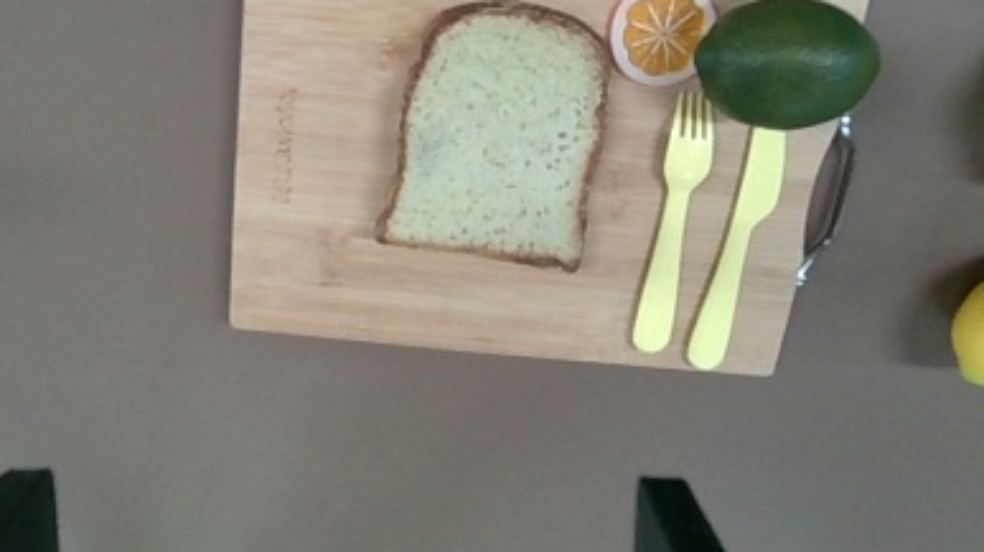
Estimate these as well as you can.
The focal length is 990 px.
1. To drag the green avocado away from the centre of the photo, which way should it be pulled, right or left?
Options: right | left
right
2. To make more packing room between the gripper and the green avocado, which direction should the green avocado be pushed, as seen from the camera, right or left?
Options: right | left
right
